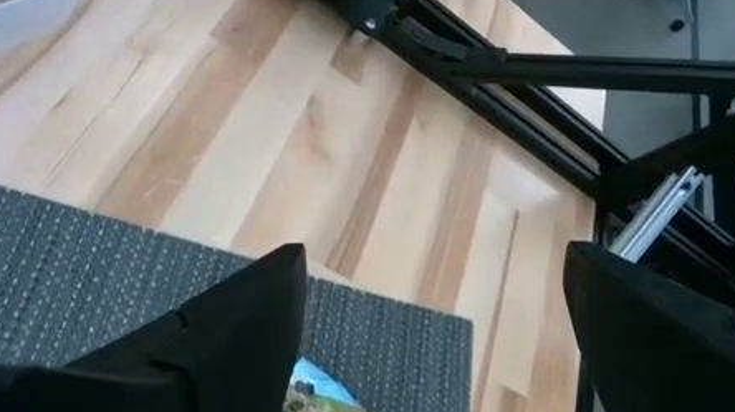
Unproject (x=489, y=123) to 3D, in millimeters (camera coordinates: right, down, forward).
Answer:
(119, -81, 515)

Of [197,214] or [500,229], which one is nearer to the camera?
[197,214]

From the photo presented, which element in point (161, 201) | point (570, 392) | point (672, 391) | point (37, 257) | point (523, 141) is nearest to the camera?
point (672, 391)

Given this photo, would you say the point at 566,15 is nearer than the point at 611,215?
No

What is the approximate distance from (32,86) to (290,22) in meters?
0.193

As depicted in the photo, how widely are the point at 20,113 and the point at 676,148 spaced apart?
20.32 inches

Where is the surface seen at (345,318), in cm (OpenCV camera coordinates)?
(-1.5, 7.6, 37.1)

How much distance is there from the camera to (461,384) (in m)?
0.401

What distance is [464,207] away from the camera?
46.2 cm

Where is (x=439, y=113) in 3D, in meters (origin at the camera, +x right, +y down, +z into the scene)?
(0.066, -0.085, 0.486)

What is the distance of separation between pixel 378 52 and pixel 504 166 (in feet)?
0.524

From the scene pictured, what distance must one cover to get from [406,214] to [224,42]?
0.190 meters

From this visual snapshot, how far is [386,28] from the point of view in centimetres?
46.3

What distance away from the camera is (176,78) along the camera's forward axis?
1.206ft

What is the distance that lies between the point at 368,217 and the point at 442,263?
7.3cm

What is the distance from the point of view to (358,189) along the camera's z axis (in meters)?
0.413

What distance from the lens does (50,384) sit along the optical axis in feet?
0.133

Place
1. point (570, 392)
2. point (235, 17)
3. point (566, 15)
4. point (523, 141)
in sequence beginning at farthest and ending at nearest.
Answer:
1. point (566, 15)
2. point (523, 141)
3. point (570, 392)
4. point (235, 17)

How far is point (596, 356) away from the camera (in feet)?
0.305

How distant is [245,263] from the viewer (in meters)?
0.350

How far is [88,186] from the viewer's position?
318mm

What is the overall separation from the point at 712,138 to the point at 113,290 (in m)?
0.484

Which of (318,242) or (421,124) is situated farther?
(421,124)
